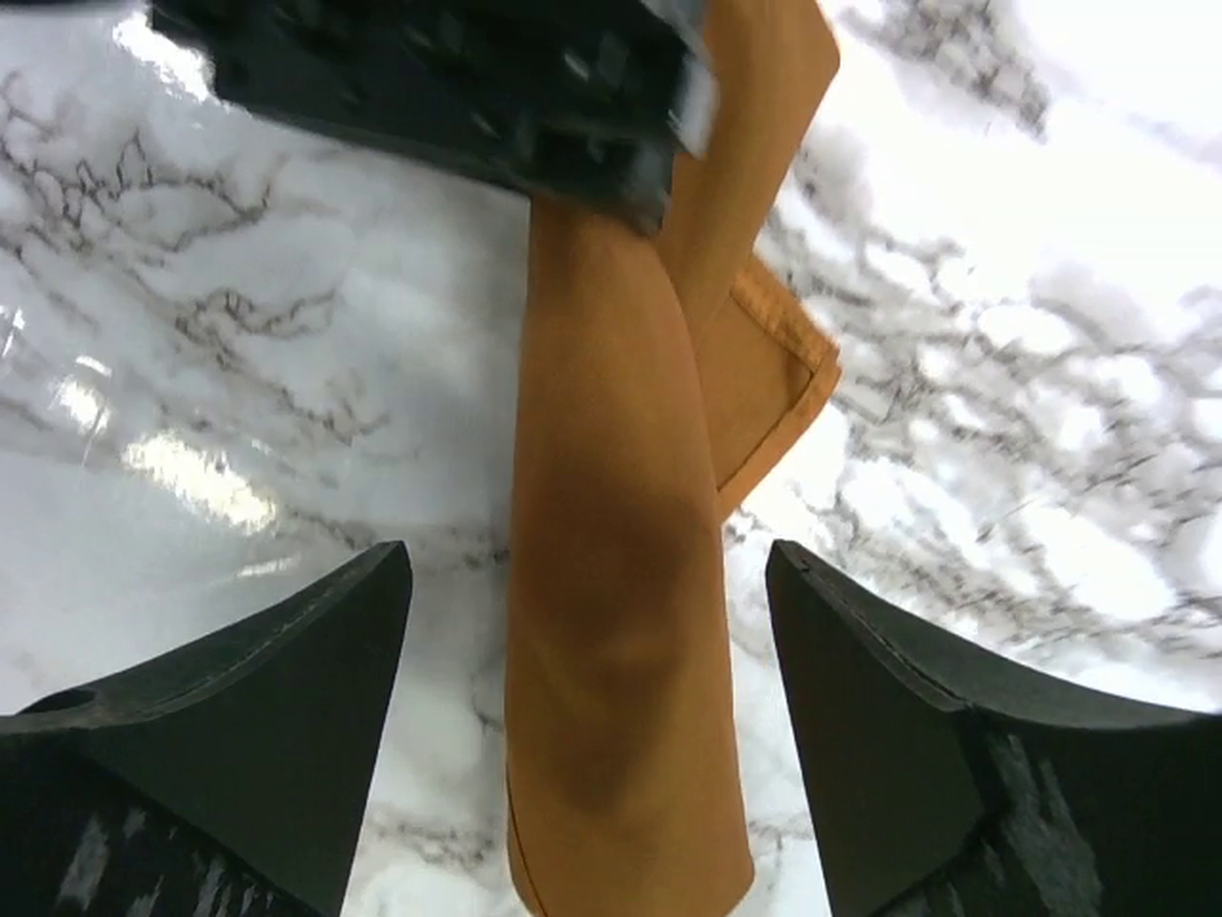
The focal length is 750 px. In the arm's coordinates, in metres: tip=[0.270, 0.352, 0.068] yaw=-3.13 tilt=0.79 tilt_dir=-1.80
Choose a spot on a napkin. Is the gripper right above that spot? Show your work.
Napkin: pixel (676, 367)
Going straight down, the gripper lands at: (572, 546)
Offset right in the image ≈ 0.024 m
Offset up in the image ≈ 0.038 m
Image right, in the arm's axes = (cos(yaw), sin(yaw)) = (cos(-3.13), sin(-3.13)) = (-1.000, -0.012)
Image up, in the arm's axes = (-sin(yaw), cos(yaw)) = (0.012, -1.000)
Move = offset right × image right + offset up × image up = 0.024 × (-1.000, -0.012) + 0.038 × (0.012, -1.000) = (-0.024, -0.038) m
Target = tip + move = (0.270, 0.352) + (-0.024, -0.038) = (0.246, 0.314) m
Length of the move = √((-0.024)² + (-0.038)²) = 0.045 m
Lined up (within 0.02 m)? 0.045 ≥ 0.02, so no
